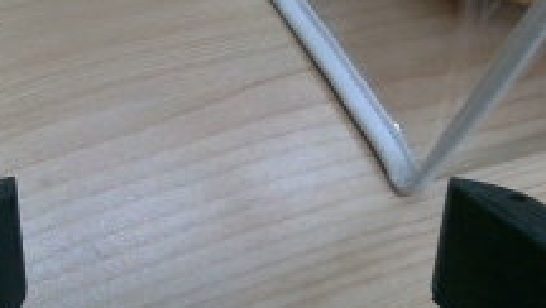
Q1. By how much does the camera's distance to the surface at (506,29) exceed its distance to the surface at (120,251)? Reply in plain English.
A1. By about 11.2 cm.

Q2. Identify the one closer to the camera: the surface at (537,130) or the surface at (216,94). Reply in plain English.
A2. Going with the surface at (216,94).

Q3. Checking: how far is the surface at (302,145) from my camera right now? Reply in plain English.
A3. Somewhere near 19.0 cm.

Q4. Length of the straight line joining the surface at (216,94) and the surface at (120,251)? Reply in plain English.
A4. Approximately 6.8 cm.

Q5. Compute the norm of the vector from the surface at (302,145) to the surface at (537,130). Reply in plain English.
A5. Best guess: 9.8 cm.

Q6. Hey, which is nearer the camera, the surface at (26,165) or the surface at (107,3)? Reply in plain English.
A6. Going with the surface at (26,165).

